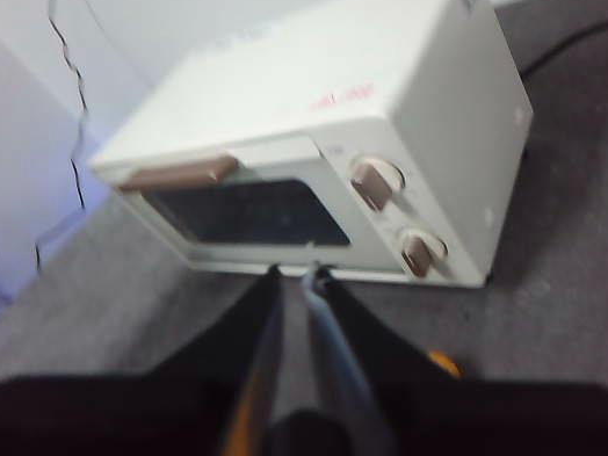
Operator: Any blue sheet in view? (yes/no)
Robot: No
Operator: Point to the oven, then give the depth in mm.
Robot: column 325, row 131, 339 millimetres
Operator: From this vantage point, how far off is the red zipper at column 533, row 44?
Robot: Not found
